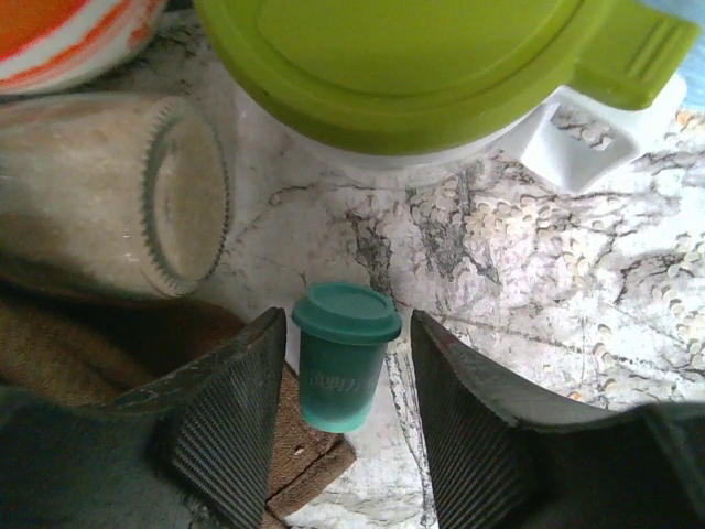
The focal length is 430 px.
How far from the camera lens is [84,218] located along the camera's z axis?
0.119m

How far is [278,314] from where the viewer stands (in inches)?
5.32

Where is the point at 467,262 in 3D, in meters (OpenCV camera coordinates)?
(0.042, -0.001, 0.157)

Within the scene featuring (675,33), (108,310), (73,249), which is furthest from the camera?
(108,310)

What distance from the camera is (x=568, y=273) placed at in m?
0.153

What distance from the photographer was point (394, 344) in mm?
161

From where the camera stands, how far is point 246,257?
0.165 metres

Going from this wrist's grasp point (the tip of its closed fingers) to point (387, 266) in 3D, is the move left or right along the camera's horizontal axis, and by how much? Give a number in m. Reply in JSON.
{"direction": "right", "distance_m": 0.019}

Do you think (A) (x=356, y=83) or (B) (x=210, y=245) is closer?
(A) (x=356, y=83)

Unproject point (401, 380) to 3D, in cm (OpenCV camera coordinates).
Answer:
(1.8, 4.3, 16.1)

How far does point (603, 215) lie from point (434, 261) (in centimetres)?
6.1

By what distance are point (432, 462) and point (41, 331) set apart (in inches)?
4.46

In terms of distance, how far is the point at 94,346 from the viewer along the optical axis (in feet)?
0.421

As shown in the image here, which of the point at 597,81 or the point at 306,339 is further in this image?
the point at 306,339

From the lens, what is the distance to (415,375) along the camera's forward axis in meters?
0.136

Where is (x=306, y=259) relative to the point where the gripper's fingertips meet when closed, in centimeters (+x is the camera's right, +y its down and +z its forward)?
(-1.1, -2.0, 1.3)

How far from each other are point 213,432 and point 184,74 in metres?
0.144

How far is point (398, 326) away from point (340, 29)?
0.291 feet

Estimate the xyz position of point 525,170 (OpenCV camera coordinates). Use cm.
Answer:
(6.2, -3.4, 15.3)

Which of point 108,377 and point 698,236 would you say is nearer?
point 108,377

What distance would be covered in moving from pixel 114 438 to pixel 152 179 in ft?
0.280

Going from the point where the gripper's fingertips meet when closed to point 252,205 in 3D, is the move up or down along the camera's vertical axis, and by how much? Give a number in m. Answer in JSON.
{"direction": "up", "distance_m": 0.041}

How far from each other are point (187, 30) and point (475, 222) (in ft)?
0.427

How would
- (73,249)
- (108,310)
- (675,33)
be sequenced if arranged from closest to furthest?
(675,33), (73,249), (108,310)

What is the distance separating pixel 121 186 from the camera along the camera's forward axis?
11.3 cm

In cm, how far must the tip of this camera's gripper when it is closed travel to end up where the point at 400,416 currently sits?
4.7

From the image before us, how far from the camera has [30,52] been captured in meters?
0.105
